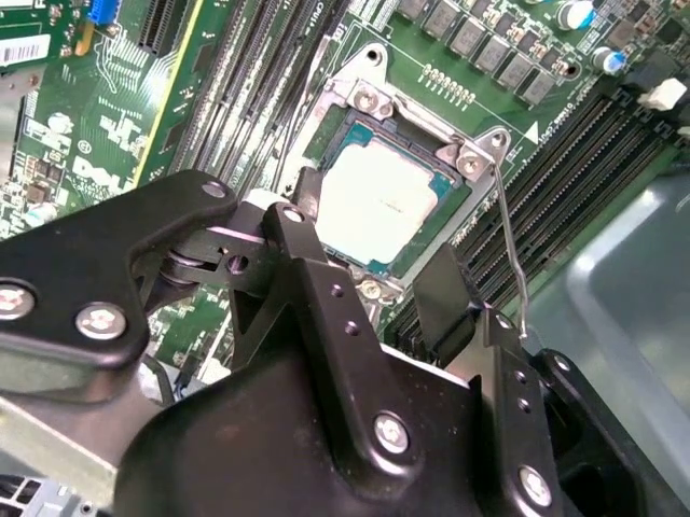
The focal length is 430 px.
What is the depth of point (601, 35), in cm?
14.2
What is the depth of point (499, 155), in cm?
16.4
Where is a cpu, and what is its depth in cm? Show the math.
Location: (383, 206)
Opposite edges: (339, 254), (410, 143)
Apparent size = sqrt((410 - 339)^2 + (254 - 143)^2) = 132 px
Real size ≈ 5.4 cm
Distance = focal length * real size / apparent size = 430 * 5.4 / 132 = 17.6 cm
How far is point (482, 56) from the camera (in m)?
0.141
